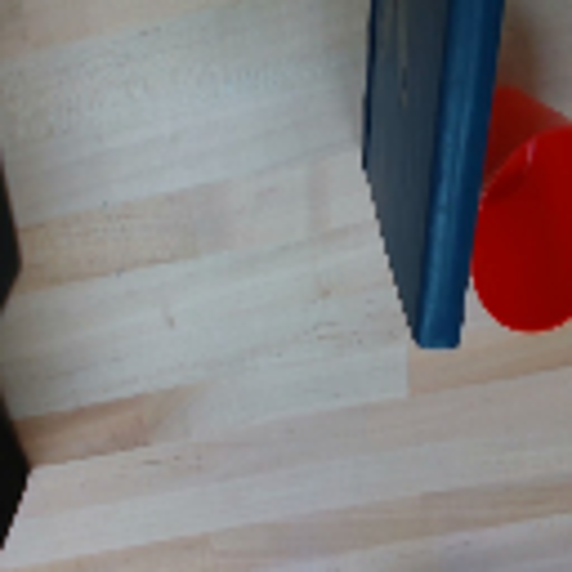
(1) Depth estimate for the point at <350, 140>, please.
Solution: roughly 31.5 cm
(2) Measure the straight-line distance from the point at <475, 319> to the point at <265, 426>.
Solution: roughly 15.1 cm
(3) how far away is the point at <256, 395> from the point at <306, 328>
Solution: roughly 5.1 cm
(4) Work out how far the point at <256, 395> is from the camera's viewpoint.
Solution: roughly 37.6 cm
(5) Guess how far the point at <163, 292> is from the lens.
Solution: roughly 35.0 cm
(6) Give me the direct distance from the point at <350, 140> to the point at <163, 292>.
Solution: roughly 13.7 cm
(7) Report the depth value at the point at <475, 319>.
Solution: roughly 35.7 cm
